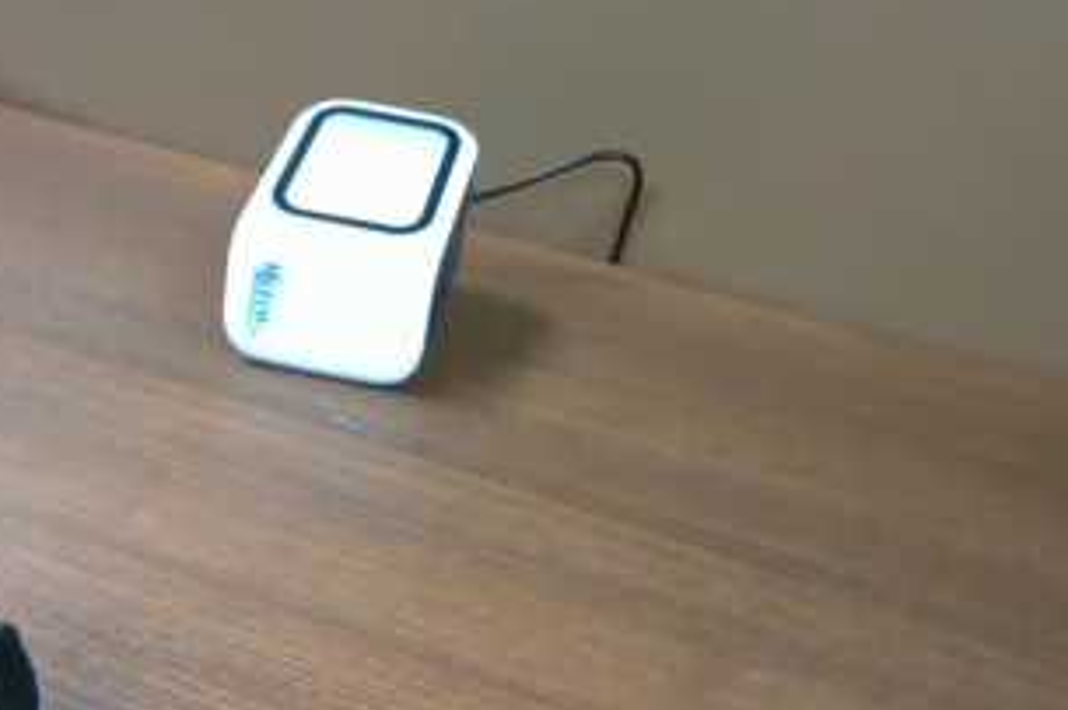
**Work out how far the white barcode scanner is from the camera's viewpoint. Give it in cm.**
about 49.6 cm

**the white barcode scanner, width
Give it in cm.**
about 9.2 cm

